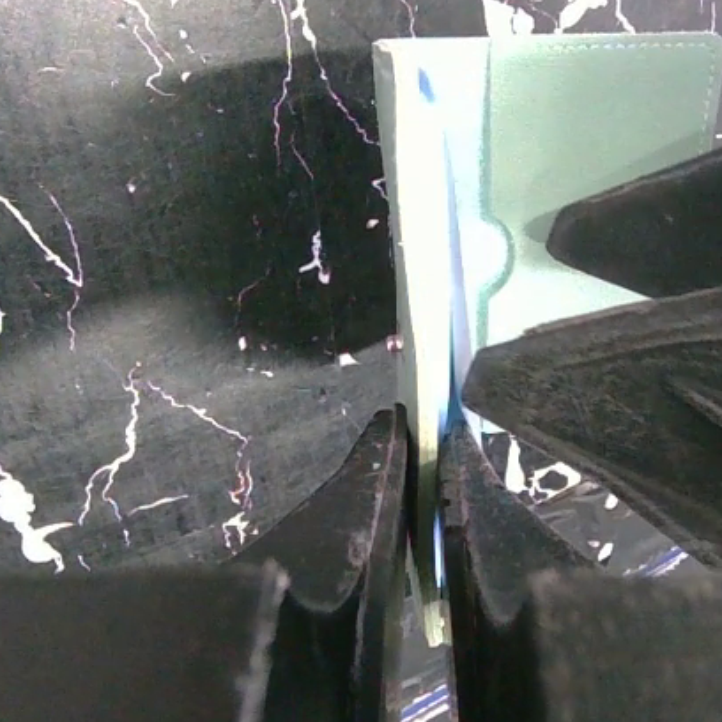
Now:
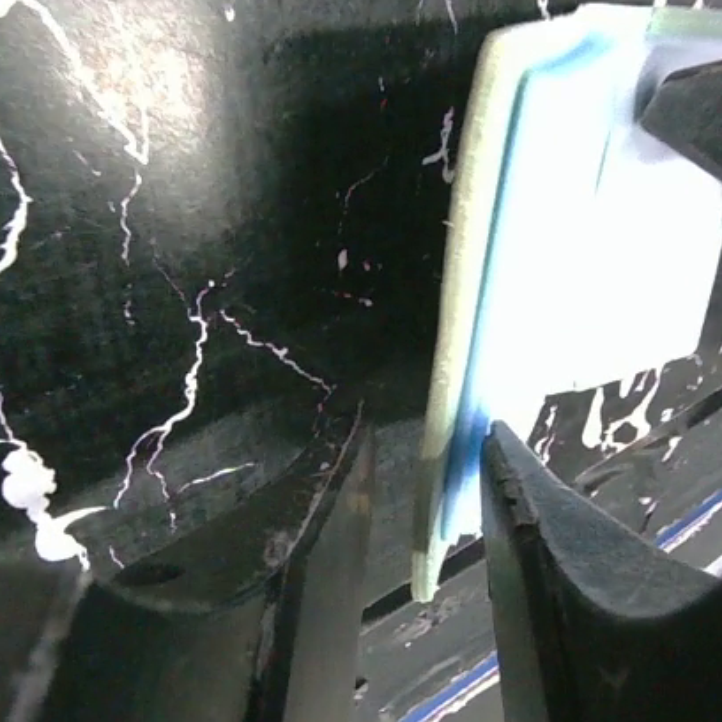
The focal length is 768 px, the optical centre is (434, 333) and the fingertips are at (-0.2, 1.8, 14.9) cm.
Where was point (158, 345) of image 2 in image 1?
[102, 407]
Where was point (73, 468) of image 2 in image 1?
[46, 493]
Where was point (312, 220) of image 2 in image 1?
[212, 316]
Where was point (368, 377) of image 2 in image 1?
[278, 430]
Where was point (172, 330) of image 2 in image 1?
[112, 396]
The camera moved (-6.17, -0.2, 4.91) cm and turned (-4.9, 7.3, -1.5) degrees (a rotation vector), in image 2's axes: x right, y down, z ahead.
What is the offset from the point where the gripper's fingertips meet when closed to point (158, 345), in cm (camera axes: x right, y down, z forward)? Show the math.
Same point in image 1: (102, 407)
Lens distortion: small
Without the rotation = (102, 407) rotated by (4.9, -7.3, 1.5) degrees = (-21, 333)
Disparity in x = -21 - 158 = -179 px
Pixels from centre = -21 - 434 = -455 px
Depth = (focal length · move right - pixels from centre · move ahead) / disparity = (768 · (-6.17) - (-455) · 4.91) / (-179) = (-4738.56 - (-2234.05)) / (-179) = -2504.51 / (-179) = 14.0 cm
Right of the camera = (x - centre x) · depth / focal length = (158 - 434) · 14.0 / 768 = -5.0 cm
Down from the camera = (y - centre y) · depth / focal length = (345 - 333) · 14.0 / 768 = 0.2 cm
Offset = (right, down, depth) - fingertips = (-5.0, 0.2, 14.0) - (-0.2, 1.8, 14.9) = (-4.8, -1.6, -0.9) cm
Between the fingers? maybe
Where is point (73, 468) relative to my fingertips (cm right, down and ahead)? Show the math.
Same point in image 1: (46, 493)
Lens distortion: small
Without the rotation = (46, 493) rotated by (4.9, -7.3, 1.5) degrees = (-83, 423)
Disparity in x = -83 - 73 = -156 px
Pixels from centre = -83 - 434 = -517 px
Depth = (focal length · move right - pixels from centre · move ahead) / disparity = (768 · (-6.17) - (-517) · 4.91) / (-156) = (-4738.56 - (-2538.47)) / (-156) = -2200.09 / (-156) = 14.1 cm
Right of the camera = (x - centre x) · depth / focal length = (73 - 434) · 14.1 / 768 = -6.6 cm
Down from the camera = (y - centre y) · depth / focal length = (468 - 333) · 14.1 / 768 = 2.5 cm
Offset = (right, down, depth) - fingertips = (-6.6, 2.5, 14.1) - (-0.2, 1.8, 14.9) = (-6.4, 0.7, -0.8) cm
Between the fingers? no
